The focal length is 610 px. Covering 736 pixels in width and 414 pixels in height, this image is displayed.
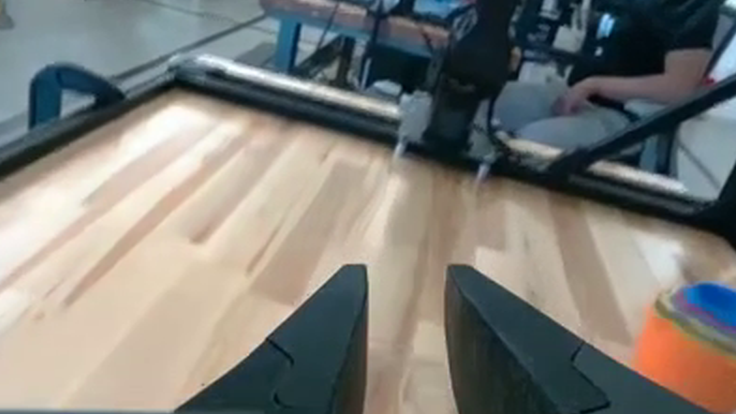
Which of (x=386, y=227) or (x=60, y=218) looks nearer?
(x=60, y=218)

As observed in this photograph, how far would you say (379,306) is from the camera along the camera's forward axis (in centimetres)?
46.9

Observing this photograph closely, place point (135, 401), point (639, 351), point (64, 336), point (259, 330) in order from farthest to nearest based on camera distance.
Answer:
point (639, 351) → point (259, 330) → point (64, 336) → point (135, 401)

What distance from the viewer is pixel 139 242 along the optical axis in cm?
47.0

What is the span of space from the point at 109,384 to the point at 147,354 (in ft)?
0.102

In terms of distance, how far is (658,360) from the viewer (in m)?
0.445

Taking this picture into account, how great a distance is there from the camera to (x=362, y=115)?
0.837 meters

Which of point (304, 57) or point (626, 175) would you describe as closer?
point (626, 175)

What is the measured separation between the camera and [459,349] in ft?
0.308

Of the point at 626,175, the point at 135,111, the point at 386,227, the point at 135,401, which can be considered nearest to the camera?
the point at 135,401

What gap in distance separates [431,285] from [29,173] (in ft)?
1.189

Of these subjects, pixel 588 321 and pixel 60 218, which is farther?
pixel 588 321

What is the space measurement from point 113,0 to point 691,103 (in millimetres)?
4798

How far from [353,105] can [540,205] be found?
0.300 m

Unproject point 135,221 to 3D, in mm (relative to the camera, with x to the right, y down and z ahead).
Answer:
(-190, 12, 493)

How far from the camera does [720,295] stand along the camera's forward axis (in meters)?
0.450

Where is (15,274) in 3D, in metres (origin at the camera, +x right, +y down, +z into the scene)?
(-0.237, 0.045, 0.404)

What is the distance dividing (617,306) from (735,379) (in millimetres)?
135

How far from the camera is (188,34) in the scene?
4.225 m

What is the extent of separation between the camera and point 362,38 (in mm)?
1790

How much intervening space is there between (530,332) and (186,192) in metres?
0.515

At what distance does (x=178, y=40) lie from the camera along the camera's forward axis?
4073 millimetres

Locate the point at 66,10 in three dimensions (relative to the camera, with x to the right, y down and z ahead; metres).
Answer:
(-2.096, -1.367, 4.116)
